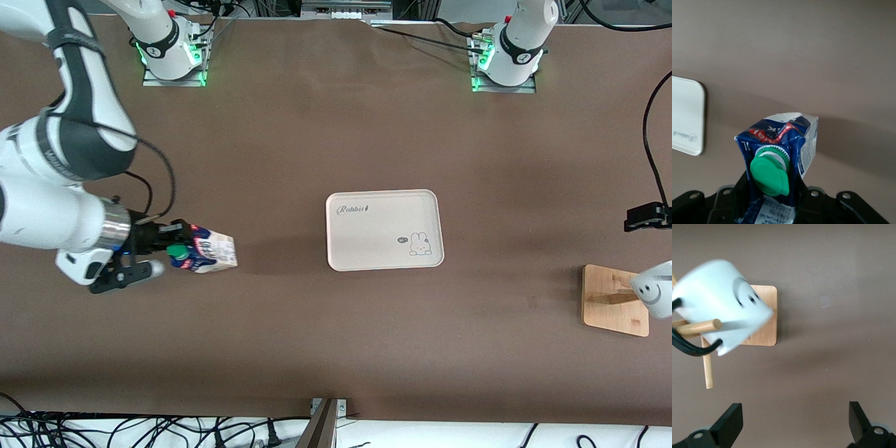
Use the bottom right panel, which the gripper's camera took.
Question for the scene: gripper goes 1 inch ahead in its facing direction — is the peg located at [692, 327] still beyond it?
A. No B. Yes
A
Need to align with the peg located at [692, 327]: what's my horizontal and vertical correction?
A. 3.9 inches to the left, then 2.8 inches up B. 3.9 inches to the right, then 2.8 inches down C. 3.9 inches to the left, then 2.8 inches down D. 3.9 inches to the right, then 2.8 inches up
A
